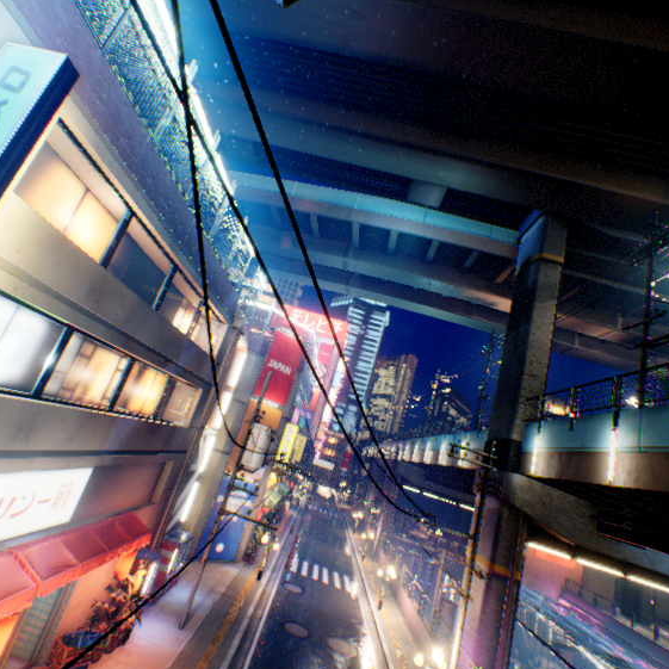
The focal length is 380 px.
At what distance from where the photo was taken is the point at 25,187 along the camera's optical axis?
22.4 ft

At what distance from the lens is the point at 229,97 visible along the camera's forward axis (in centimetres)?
2184

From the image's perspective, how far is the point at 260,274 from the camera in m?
19.6

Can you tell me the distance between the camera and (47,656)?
10.1m

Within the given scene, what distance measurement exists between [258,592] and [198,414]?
33.4 ft

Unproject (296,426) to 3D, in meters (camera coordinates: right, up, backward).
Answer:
(-2.61, -6.16, -25.52)

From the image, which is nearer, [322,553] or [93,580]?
[93,580]

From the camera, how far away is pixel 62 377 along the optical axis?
914 centimetres

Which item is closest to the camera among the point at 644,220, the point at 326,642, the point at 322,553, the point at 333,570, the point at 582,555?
the point at 326,642

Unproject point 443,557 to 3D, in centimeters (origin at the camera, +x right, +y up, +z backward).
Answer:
(699, -1450, -2521)

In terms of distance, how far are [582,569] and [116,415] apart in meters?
59.5

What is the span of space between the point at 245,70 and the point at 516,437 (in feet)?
81.1

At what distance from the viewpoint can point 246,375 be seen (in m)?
23.0

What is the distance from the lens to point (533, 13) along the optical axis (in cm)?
1471

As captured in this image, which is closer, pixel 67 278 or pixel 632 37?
pixel 67 278

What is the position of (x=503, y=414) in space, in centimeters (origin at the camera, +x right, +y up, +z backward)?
(916, -435, -2123)

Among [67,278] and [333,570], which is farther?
[333,570]

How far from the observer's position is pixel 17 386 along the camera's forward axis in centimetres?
791

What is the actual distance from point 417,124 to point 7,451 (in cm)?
2288

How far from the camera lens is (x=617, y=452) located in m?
13.4

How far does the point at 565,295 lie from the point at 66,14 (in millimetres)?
33747

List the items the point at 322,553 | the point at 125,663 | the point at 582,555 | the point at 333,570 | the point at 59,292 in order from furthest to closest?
the point at 322,553 > the point at 333,570 > the point at 582,555 > the point at 125,663 > the point at 59,292

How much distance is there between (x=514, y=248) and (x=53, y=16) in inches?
1157
